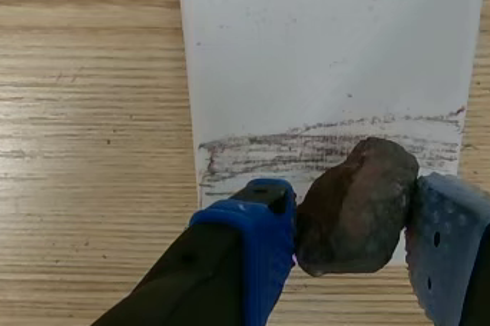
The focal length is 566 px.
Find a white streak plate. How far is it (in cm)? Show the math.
Position in the image: (331, 17)
Edge pixels: (184, 26), (479, 26)
Size in the image = 479 - 184 = 295 px
Real size ~ 6.2 cm
Distance = focal length * real size / size in the image = 566 * 6.2 / 295 = 11.9 cm
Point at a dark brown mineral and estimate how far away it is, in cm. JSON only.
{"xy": [357, 208], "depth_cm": 12.6}
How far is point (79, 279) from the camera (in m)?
0.163
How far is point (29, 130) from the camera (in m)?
0.141
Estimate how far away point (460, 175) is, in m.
0.146
